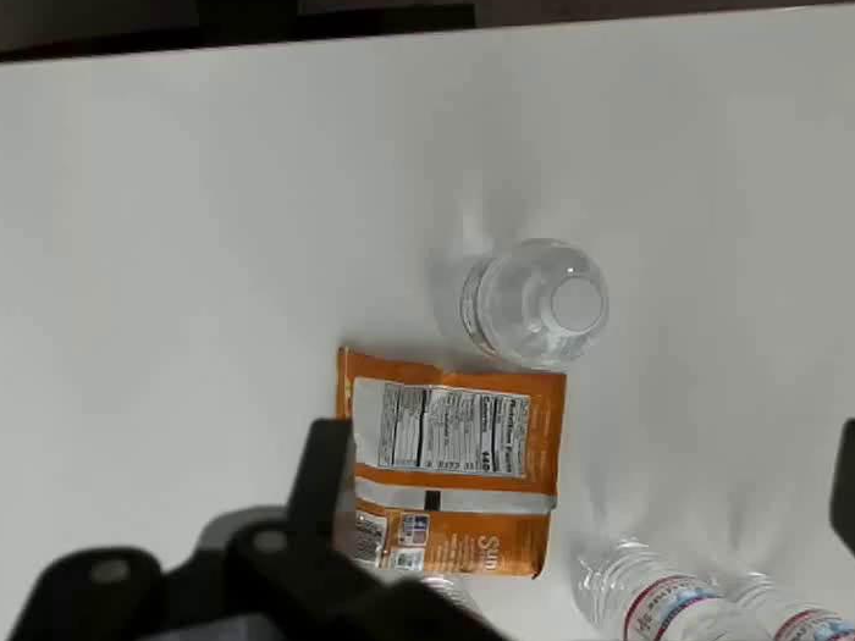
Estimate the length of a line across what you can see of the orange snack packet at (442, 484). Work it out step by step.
Real size ≈ 12.3 cm
Edges: (435, 572), (451, 372)
Apparent size = √((451 - 435)² + (572 - 372)²) = 201 px
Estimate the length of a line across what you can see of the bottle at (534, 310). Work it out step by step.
Real size ≈ 6.2 cm
Edges: (534, 239), (534, 368)
Apparent size = 368 - 239 = 129 px
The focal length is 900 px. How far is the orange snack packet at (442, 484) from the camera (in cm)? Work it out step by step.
Depth = focal length · real size / apparent size = 900 · 12.3 / 201 = 55.1 cm
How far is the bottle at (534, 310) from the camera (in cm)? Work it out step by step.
Depth = focal length · real size / apparent size = 900 · 6.2 / 129 = 43.3 cm
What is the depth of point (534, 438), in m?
0.573
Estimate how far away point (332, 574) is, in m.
0.107
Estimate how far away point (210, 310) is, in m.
0.550
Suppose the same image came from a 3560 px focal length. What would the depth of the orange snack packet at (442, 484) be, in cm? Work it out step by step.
Depth = focal length · real size / apparent size = 3560 · 12.3 / 201 = 217.9 cm
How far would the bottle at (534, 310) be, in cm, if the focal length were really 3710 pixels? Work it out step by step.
Depth = focal length · real size / apparent size = 3710 · 6.2 / 129 = 178.3 cm
